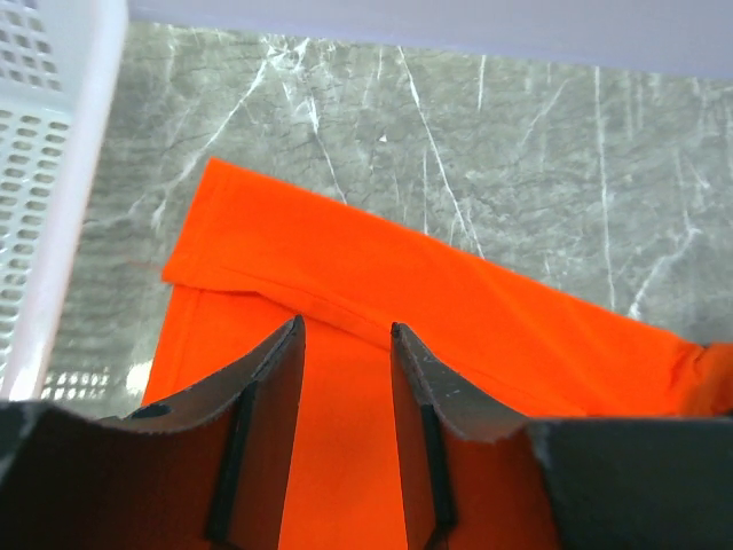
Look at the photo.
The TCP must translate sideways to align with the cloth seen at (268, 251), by 6.3 centimeters left.
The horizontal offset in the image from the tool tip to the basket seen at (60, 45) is 17.5 centimeters left.
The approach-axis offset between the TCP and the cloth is 13.1 centimeters.
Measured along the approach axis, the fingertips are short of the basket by 18.6 centimeters.
